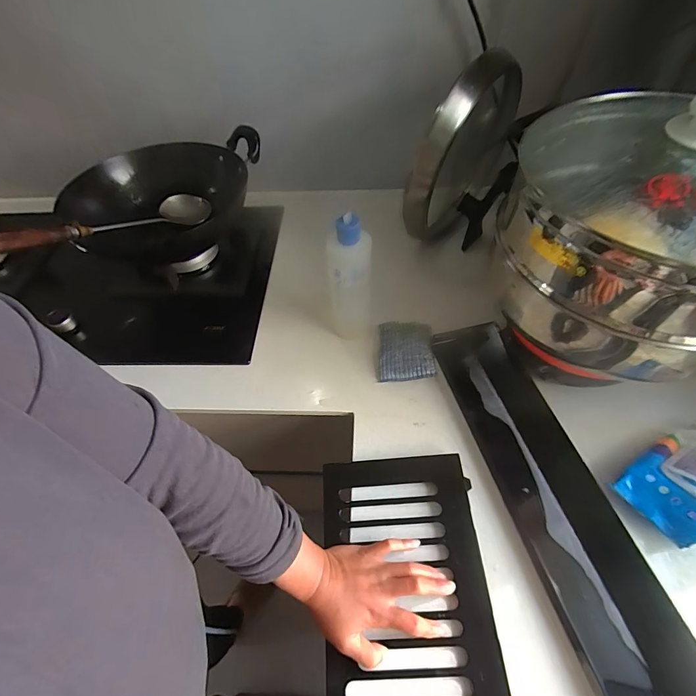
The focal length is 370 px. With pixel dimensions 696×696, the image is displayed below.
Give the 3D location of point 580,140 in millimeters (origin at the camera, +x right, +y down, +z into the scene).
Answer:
(300, -266, 506)

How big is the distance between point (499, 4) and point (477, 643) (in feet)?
3.458

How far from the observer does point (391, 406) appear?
56.9cm

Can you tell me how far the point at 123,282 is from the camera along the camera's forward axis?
0.669 m

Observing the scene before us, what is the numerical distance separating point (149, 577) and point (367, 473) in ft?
1.012

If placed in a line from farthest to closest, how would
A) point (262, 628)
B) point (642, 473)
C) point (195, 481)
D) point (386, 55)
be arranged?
point (262, 628) → point (386, 55) → point (642, 473) → point (195, 481)

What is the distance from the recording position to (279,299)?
28.28 inches

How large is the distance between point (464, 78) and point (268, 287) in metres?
0.444

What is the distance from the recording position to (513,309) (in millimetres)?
544

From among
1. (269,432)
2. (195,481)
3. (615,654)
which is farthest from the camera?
(269,432)

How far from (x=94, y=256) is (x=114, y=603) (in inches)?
22.95

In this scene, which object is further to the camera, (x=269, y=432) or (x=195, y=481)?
(x=269, y=432)

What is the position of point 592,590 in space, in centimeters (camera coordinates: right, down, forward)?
(27.2, 27.1, 40.0)

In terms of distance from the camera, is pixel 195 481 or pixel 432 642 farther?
pixel 432 642

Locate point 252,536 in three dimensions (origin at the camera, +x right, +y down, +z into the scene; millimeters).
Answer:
(-89, 175, 331)

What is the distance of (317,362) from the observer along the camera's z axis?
0.628 meters

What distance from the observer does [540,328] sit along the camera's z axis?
521 millimetres

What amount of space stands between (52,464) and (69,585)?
0.061 metres

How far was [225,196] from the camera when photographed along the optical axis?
73.8 centimetres

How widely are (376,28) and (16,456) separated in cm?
80.3

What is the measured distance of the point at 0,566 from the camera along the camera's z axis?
0.153 metres

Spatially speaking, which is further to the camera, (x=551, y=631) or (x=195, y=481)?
(x=551, y=631)

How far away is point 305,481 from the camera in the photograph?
93.3 centimetres
